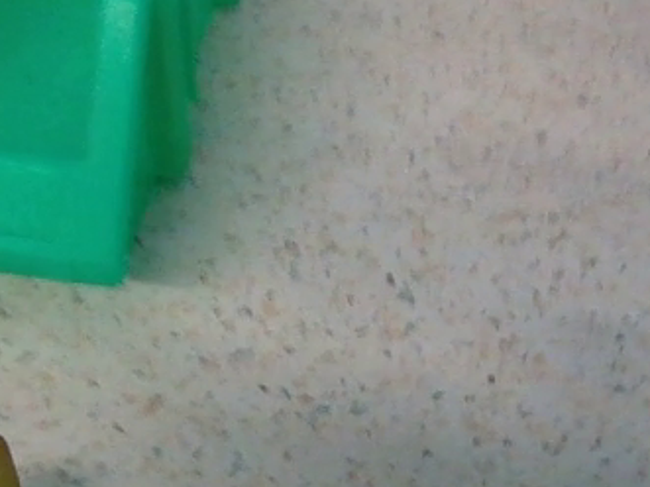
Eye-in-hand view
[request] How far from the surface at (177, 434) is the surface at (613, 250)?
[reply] 5.2 in
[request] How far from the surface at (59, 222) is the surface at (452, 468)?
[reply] 4.2 in
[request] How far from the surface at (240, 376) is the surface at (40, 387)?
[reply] 1.9 in
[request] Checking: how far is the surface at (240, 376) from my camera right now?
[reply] 7.7 in
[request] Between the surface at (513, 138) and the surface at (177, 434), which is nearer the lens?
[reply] The surface at (177, 434)
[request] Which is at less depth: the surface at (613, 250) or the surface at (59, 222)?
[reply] The surface at (59, 222)
